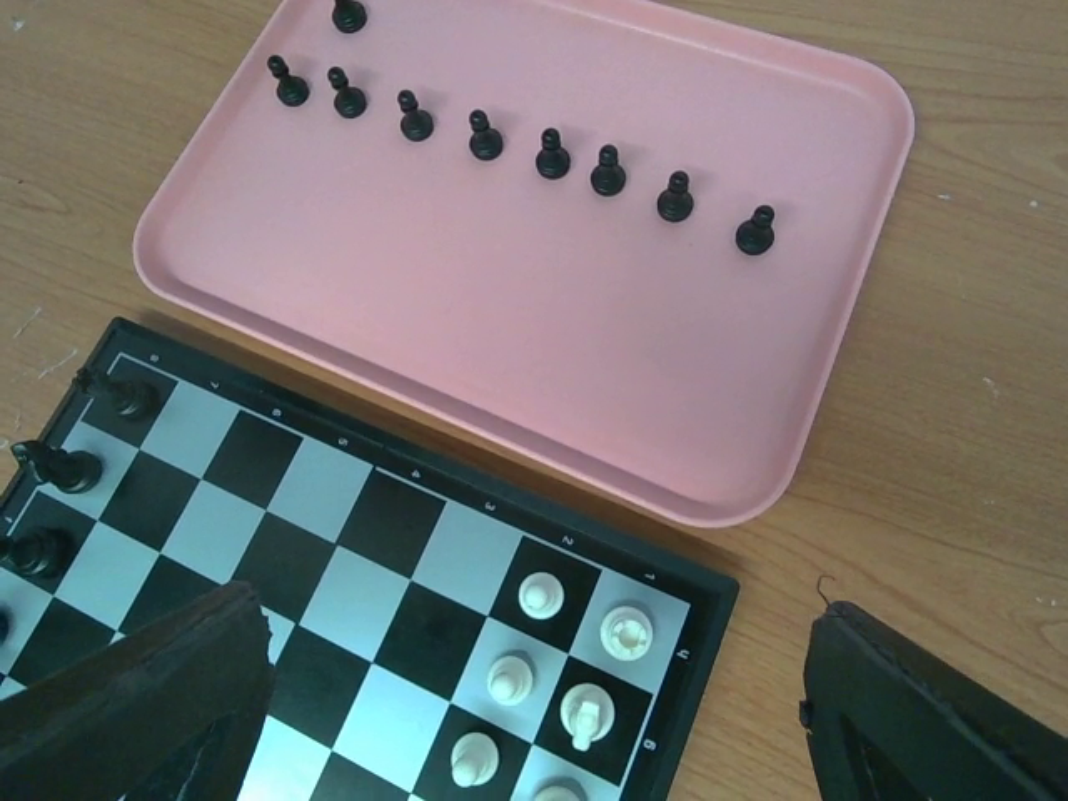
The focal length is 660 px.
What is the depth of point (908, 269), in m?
0.272
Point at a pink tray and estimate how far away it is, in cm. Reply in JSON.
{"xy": [501, 334], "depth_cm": 27.8}
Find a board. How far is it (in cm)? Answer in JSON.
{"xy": [317, 501], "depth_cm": 25.2}
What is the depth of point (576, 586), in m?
0.235
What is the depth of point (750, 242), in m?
0.273
